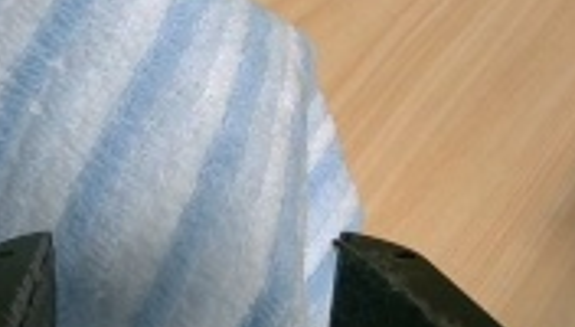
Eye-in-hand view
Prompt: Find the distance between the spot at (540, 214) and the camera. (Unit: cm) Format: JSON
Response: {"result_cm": 27.9}

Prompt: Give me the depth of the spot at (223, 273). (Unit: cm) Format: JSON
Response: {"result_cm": 12.4}

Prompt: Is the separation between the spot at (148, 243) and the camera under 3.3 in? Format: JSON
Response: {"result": false}

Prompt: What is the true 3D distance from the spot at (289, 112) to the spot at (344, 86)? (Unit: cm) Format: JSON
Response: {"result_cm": 11.0}

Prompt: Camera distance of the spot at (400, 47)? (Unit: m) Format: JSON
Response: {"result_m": 0.270}

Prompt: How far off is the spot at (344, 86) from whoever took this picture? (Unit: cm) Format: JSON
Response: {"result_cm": 24.8}

